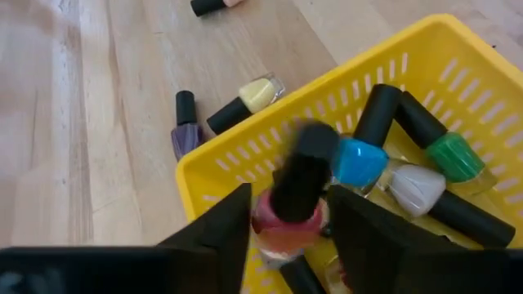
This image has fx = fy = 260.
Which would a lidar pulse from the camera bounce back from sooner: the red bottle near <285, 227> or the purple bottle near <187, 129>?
The red bottle.
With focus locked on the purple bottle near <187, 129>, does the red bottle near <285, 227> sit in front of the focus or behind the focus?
In front of the focus.
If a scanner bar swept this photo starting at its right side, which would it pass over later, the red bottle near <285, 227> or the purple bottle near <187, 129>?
The purple bottle.
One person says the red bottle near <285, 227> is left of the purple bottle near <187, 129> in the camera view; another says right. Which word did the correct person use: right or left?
Right.
